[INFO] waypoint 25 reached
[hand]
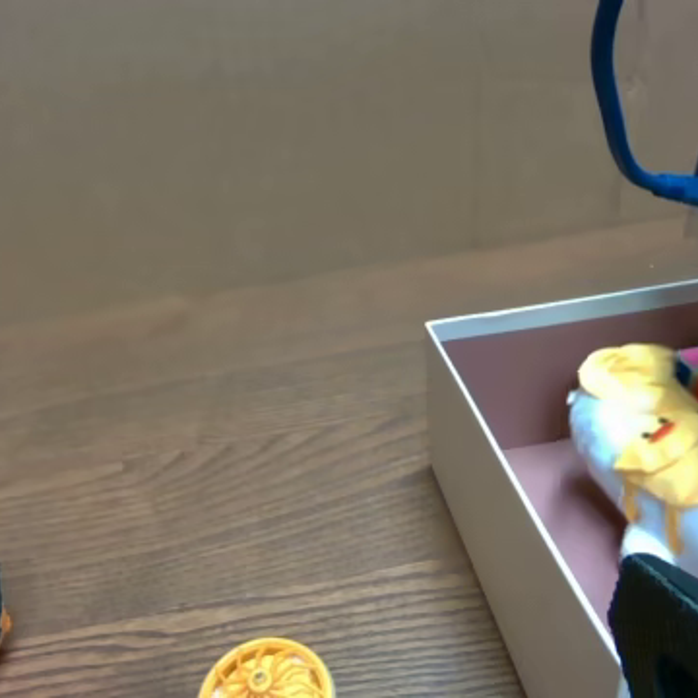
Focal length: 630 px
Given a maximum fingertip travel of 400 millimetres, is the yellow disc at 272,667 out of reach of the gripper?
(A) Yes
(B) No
(B) No

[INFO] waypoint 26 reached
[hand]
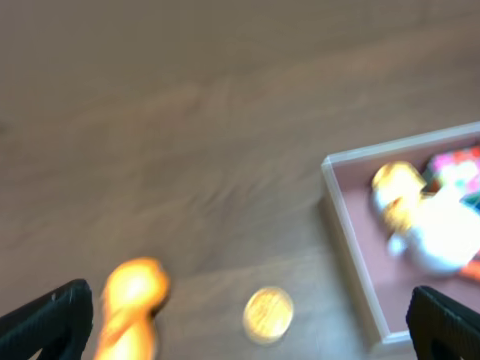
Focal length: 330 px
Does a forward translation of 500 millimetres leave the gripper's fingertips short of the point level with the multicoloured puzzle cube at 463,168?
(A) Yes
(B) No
(B) No

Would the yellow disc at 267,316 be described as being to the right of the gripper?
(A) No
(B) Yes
(B) Yes

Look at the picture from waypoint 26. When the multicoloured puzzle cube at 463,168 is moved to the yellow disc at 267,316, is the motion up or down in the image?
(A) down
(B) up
(A) down

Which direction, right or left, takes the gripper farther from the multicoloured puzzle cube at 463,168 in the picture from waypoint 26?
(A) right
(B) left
(B) left

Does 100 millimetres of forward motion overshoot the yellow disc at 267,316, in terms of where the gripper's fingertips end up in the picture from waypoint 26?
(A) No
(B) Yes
(A) No

